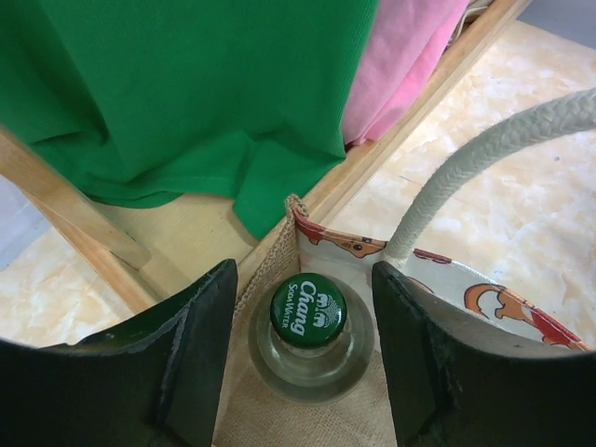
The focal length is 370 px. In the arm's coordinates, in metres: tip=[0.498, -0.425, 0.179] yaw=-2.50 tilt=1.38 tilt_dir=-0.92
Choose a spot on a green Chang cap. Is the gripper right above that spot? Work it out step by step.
Green Chang cap: pixel (309, 309)
Going straight down, the gripper lands at: (321, 343)
Gap right in the picture ≈ 0.004 m
Gap up in the picture ≈ -0.020 m (as if seen from straight overhead; perspective puts the point's pixel above the landing spot)
Picture right, in the arm's axes = (cos(yaw), sin(yaw)) = (cos(-2.50), sin(-2.50)) = (-0.801, -0.598)
Picture up, in the arm's axes = (-sin(yaw), cos(yaw)) = (0.598, -0.801)
Move = gap right * picture right + gap up * picture up = 0.004 * (-0.801, -0.598) + (-0.020) * (0.598, -0.801) = (-0.015, 0.014) m
Target = tip + move = (0.498, -0.425) + (-0.015, 0.014) = (0.483, -0.411) m
Distance to move = sqrt((-0.015)^2 + 0.014^2) = 0.021 m
Lined up (within 0.02 m)? 0.021 >= 0.02, so no
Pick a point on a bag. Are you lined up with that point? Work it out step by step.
Bag: pixel (253, 418)
Going straight down, the gripper lands at: (321, 343)
Gap right in the picture ≈ -0.049 m
Gap up in the picture ≈ -0.052 m
Picture right, in the arm's axes = (cos(yaw), sin(yaw)) = (cos(-2.50), sin(-2.50)) = (-0.801, -0.598)
Picture up, in the arm's axes = (-sin(yaw), cos(yaw)) = (0.598, -0.801)
Move = gap right * picture right + gap up * picture up = -0.049 * (-0.801, -0.598) + (-0.052) * (0.598, -0.801) = (0.008, 0.071) m
Target = tip + move = (0.498, -0.425) + (0.008, 0.071) = (0.506, -0.354) m
Distance to move = sqrt(0.008^2 + 0.071^2) = 0.071 m
Lined up (within 0.02 m)? 0.071 >= 0.02, so no
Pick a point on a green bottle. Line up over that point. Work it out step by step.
Green bottle: pixel (311, 335)
Going straight down, the gripper lands at: (321, 343)
Gap right in the picture ≈ 0.004 m
Gap up in the picture ≈ -0.029 m (as if seen from straight overhead; perspective puts the point's pixel above the landing spot)
Picture right, in the arm's axes = (cos(yaw), sin(yaw)) = (cos(-2.50), sin(-2.50)) = (-0.801, -0.598)
Picture up, in the arm's axes = (-sin(yaw), cos(yaw)) = (0.598, -0.801)
Move = gap right * picture right + gap up * picture up = 0.004 * (-0.801, -0.598) + (-0.029) * (0.598, -0.801) = (-0.021, 0.021) m
Target = tip + move = (0.498, -0.425) + (-0.021, 0.021) = (0.477, -0.404) m
Distance to move = sqrt((-0.021)^2 + 0.021^2) = 0.030 m
Lined up to begin with (within 0.02 m)? 0.030 >= 0.02, so no
